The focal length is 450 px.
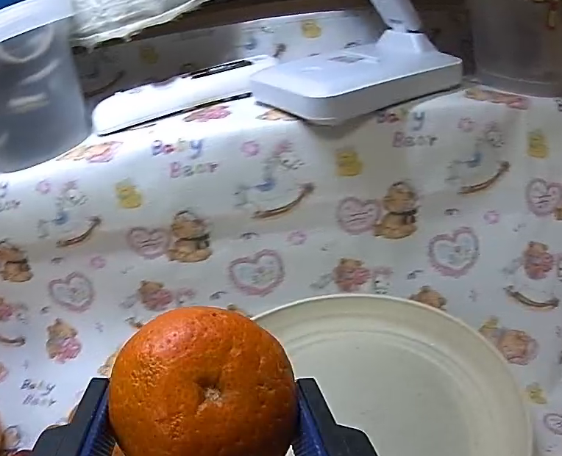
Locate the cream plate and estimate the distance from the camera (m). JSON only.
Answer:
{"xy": [425, 387], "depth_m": 0.243}

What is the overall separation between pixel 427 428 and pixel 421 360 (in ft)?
0.16

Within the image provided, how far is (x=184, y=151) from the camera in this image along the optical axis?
0.839 ft

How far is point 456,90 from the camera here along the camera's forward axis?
27.0 centimetres

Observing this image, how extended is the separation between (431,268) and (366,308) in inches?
2.00

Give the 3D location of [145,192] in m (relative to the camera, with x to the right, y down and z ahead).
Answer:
(-0.080, -0.022, 0.261)

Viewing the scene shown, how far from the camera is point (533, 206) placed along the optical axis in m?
0.27

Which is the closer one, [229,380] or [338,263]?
[229,380]

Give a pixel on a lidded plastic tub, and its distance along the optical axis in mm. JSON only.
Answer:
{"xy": [20, 84], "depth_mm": 238}

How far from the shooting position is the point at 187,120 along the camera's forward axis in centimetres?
27.5

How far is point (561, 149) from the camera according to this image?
10.10 inches

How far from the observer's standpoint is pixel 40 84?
247 mm

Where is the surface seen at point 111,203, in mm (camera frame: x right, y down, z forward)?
(-103, -16, 262)

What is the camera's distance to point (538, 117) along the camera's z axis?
25.5cm

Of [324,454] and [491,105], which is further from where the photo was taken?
[491,105]

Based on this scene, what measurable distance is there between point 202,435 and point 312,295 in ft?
0.70

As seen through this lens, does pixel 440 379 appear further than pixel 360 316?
No

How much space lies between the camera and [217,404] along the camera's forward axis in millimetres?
92

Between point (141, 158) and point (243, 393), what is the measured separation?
19.3 centimetres
